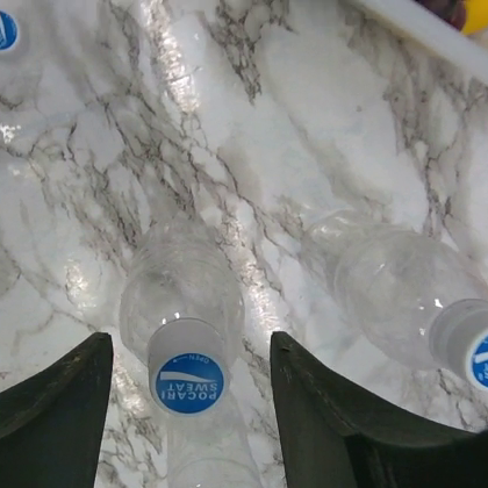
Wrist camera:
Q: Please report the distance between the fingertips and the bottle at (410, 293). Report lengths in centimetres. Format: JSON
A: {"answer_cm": 11.6}
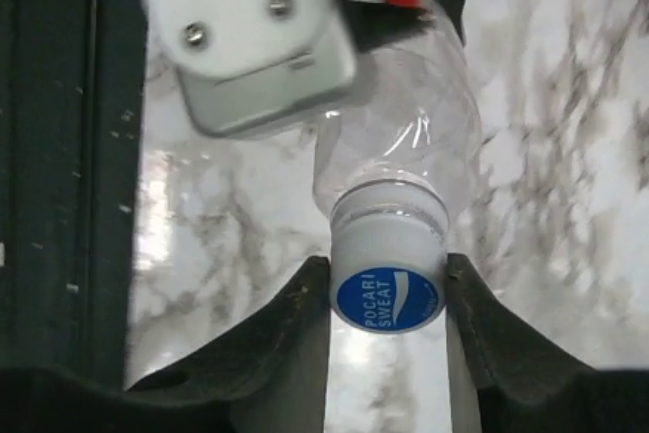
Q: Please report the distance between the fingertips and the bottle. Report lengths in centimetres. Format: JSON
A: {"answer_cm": 3.1}
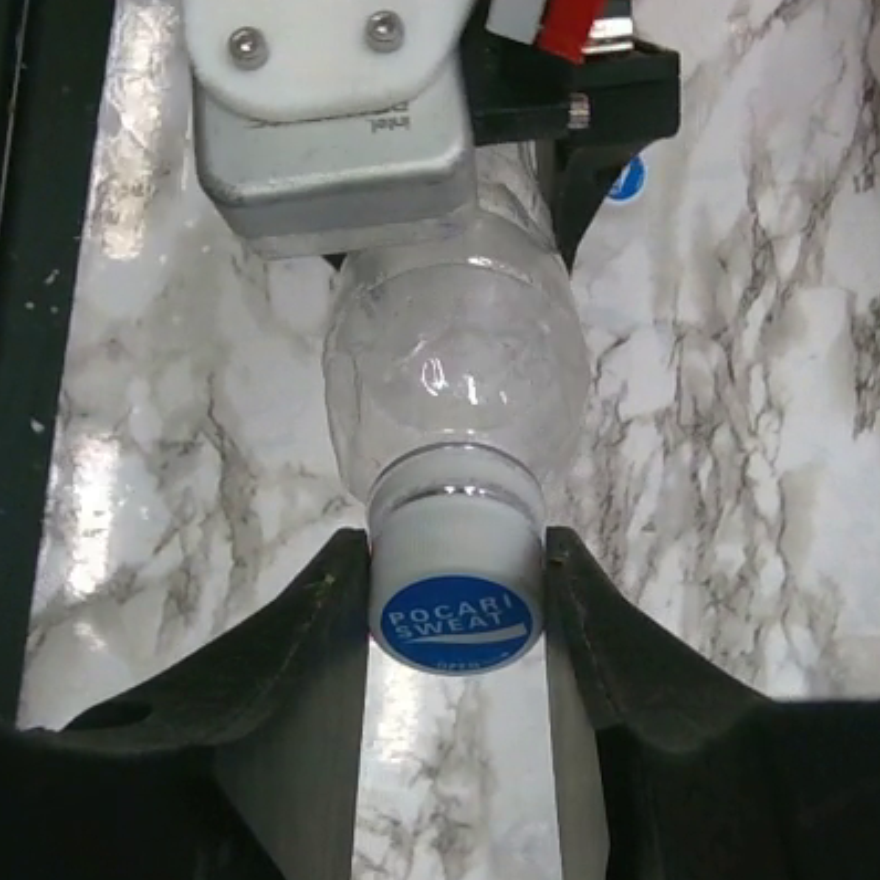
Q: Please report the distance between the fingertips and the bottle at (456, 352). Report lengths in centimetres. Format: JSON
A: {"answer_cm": 3.7}
